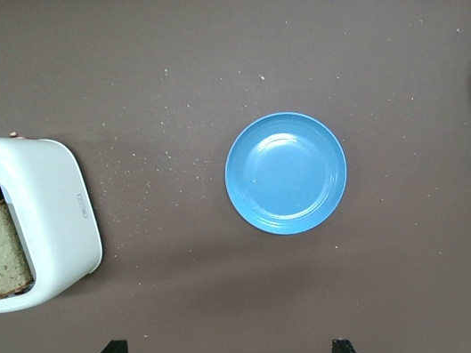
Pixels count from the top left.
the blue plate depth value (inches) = 22.6
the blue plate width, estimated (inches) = 7.7
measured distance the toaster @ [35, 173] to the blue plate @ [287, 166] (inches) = 14.3
